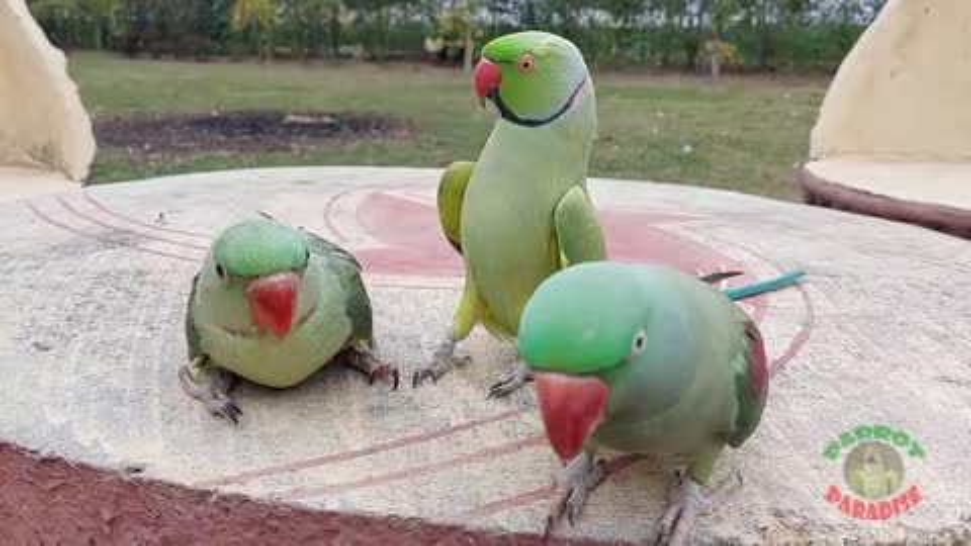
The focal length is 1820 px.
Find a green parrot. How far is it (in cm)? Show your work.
Pixel: (518, 189)
Edges: (490, 395), (555, 35)
Apparent size = √((555 − 490)² + (395 − 35)²) = 366 px
True size ≈ 21.0 cm
Distance from the camera = focal length × true size ÷ apparent size = 1820 × 21.0 ÷ 366 = 104.4 cm
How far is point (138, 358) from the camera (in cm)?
113.2
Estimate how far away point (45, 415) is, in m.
1.046
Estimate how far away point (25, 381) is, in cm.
109.4
